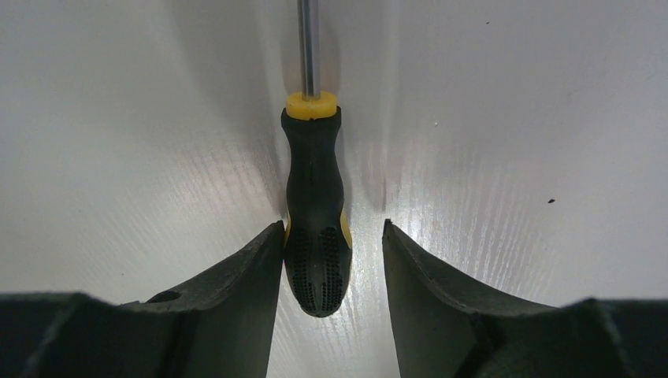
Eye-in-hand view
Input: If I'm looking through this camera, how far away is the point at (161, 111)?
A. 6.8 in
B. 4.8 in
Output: B
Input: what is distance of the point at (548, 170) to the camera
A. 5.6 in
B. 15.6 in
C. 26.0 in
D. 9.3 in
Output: A
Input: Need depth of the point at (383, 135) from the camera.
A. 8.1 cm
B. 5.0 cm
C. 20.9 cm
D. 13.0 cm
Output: D
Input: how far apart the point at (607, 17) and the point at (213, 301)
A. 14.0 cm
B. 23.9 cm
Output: A
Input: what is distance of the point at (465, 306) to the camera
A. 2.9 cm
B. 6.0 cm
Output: B
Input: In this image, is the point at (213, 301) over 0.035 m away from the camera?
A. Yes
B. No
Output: A
